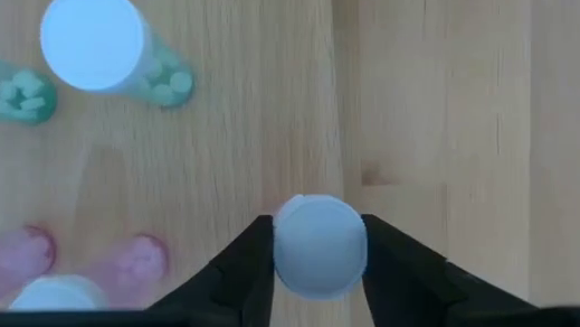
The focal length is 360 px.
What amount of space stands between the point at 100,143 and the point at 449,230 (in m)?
0.183

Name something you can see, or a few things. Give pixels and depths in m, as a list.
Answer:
- medicine bottles [317,245]: 0.091 m

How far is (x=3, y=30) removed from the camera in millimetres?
150

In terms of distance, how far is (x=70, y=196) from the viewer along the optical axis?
0.506 feet

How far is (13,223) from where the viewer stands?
155 mm

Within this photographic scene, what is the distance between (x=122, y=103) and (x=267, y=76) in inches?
2.46

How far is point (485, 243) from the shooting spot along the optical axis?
20.2 cm

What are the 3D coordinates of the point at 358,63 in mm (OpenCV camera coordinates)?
(37, -54, 196)

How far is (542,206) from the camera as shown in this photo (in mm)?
201

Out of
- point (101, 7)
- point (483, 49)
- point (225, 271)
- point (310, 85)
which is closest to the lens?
point (225, 271)

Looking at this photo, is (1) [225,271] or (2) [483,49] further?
(2) [483,49]

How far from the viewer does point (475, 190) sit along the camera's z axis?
0.200 m

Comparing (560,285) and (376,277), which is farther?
(560,285)

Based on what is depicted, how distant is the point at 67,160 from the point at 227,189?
0.229 ft

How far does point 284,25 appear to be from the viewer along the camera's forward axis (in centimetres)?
15.2

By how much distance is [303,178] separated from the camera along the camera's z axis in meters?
0.155

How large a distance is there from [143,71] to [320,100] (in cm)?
7.7

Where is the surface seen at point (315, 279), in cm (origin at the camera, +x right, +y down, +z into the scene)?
(0.6, 2.9, 9.0)
